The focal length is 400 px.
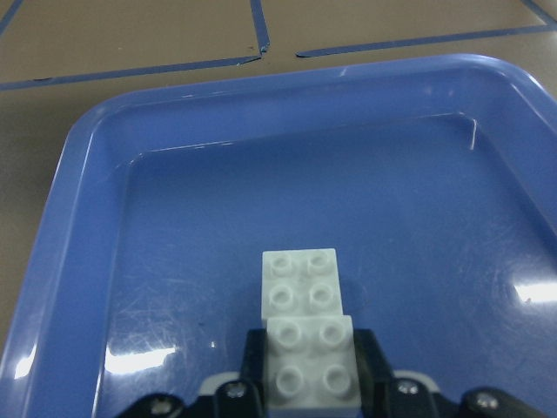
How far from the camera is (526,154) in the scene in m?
0.217

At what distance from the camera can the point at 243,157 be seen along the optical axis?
0.818 feet

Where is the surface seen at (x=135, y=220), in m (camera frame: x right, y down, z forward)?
(-0.080, 0.006, 0.222)

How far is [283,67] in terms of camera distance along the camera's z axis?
313mm

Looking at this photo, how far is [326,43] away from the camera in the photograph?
333mm

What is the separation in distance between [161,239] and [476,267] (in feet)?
0.517

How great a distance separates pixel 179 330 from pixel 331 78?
0.165 meters

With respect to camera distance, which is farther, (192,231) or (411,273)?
(192,231)

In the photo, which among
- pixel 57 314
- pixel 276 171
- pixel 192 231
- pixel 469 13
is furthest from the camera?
pixel 469 13

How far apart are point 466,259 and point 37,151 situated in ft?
0.868

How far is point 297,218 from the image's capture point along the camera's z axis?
217 mm

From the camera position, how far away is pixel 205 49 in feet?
1.106

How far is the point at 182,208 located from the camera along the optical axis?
22.6 centimetres

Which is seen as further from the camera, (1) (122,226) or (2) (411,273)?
(1) (122,226)

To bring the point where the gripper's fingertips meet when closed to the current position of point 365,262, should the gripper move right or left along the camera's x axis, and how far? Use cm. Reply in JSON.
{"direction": "right", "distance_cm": 3.0}

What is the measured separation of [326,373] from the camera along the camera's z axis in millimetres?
136

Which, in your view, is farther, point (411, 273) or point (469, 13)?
point (469, 13)

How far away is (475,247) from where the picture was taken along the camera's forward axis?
7.87 inches

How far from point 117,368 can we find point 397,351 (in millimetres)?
118

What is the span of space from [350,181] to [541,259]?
10.2 centimetres

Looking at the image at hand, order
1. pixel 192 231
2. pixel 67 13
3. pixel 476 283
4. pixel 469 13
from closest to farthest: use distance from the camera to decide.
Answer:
pixel 476 283, pixel 192 231, pixel 469 13, pixel 67 13

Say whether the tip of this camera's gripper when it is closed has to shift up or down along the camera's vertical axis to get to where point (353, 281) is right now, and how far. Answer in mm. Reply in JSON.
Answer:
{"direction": "up", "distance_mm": 23}

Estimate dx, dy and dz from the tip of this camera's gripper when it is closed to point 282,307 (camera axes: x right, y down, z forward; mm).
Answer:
(-11, -18, 2)

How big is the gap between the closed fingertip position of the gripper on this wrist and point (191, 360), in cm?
5.1

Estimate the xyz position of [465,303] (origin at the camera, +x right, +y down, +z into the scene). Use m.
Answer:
(0.083, 0.042, 0.182)

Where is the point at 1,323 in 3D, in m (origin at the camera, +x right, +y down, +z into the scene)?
(-0.130, 0.053, 0.187)

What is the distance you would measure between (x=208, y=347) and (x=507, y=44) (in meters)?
0.319
